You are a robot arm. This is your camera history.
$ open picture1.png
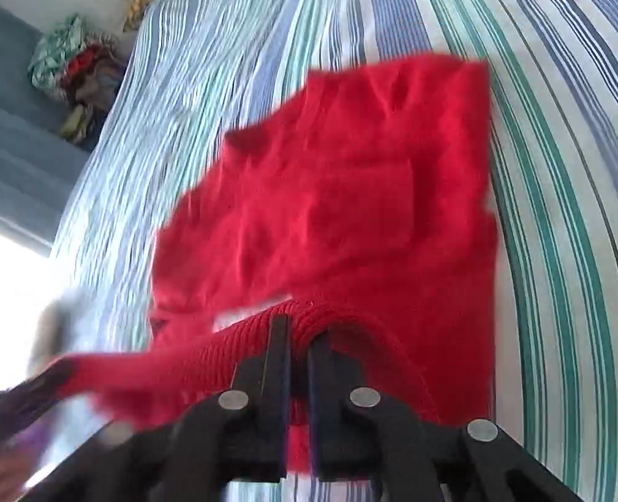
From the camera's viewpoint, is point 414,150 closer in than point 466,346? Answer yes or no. No
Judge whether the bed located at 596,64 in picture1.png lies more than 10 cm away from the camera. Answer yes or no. Yes
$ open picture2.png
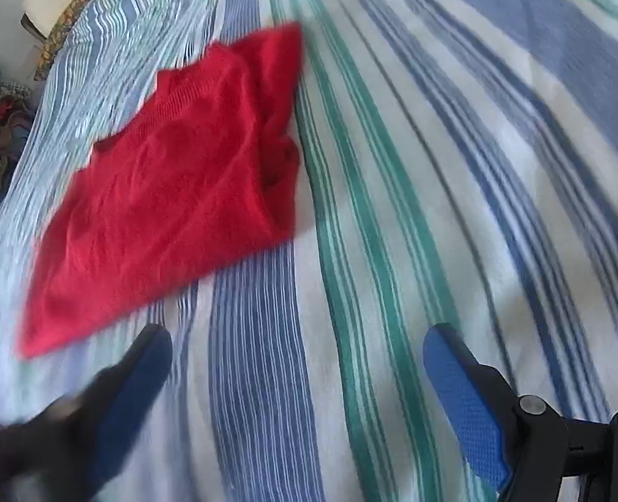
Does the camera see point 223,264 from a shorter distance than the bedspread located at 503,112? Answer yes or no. No
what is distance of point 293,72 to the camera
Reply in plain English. Around 23.6 cm.
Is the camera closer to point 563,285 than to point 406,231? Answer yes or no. Yes
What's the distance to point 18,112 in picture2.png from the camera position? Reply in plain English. It's roughly 165.8 cm from the lens.
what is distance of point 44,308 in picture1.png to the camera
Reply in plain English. It's roughly 67.5 cm from the lens.
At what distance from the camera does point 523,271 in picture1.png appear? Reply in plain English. Depth: 17.3 cm.
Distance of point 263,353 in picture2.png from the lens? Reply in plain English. The camera is 16.4 cm from point 263,353 in picture2.png.
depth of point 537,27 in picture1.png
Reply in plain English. It's roughly 20.5 cm from the lens.
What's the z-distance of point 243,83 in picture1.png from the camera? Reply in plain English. The depth is 49.4 cm.
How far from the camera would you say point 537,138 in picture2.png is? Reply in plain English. 13.2 cm, roughly.
